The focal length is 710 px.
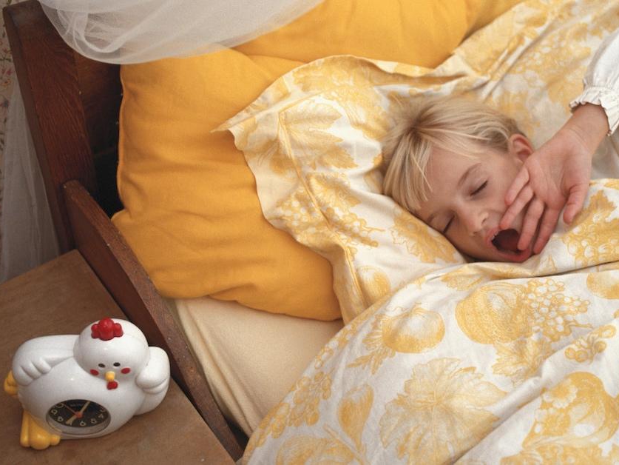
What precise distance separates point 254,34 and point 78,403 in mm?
549

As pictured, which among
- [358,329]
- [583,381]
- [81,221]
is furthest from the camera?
[81,221]

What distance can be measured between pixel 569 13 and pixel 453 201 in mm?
462

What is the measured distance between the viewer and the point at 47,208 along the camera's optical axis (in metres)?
1.31

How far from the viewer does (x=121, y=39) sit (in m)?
0.95

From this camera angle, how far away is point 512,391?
814mm

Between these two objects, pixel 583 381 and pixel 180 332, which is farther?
pixel 180 332

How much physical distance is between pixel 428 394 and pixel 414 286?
0.18 meters

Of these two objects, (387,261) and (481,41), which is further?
(481,41)

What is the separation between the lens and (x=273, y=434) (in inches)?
36.6

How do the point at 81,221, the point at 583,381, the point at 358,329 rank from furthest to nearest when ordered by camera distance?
the point at 81,221
the point at 358,329
the point at 583,381

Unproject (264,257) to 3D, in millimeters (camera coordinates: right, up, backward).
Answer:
(-65, -36, -1042)

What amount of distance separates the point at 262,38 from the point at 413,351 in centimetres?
54

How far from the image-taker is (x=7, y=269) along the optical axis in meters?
1.34

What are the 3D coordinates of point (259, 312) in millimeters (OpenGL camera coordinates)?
(-74, -119, -1076)

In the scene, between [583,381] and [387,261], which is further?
[387,261]

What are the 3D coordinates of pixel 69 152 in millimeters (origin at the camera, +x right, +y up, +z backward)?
(-368, 124, -1125)

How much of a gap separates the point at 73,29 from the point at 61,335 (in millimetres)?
403

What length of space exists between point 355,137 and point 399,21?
0.23 m

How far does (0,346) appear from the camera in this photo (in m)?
1.04

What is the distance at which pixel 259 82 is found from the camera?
1.08 metres

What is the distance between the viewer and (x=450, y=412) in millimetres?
808

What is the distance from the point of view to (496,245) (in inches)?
44.5
